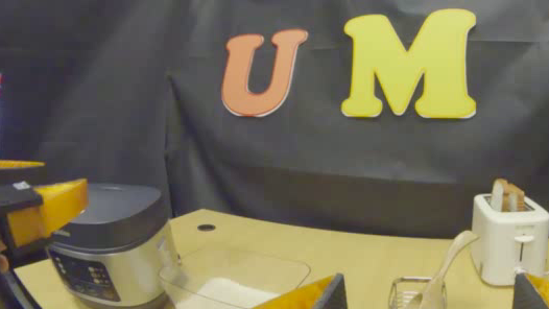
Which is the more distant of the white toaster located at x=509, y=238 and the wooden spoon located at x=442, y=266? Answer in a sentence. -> From the camera's viewpoint, the farther of the white toaster located at x=509, y=238 and the wooden spoon located at x=442, y=266 is the white toaster.
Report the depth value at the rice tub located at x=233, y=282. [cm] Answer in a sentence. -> The range from the camera to the rice tub located at x=233, y=282 is 60.6 cm.
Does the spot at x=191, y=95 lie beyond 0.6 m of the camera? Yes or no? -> Yes.
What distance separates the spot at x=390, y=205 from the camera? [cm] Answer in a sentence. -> The distance between the lens and the spot at x=390, y=205 is 80.7 cm.
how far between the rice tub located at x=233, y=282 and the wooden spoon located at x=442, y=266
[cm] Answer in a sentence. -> The actual distance between the rice tub located at x=233, y=282 and the wooden spoon located at x=442, y=266 is close to 38.6 cm.
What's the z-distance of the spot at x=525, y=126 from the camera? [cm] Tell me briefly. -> The depth of the spot at x=525, y=126 is 57.7 cm.
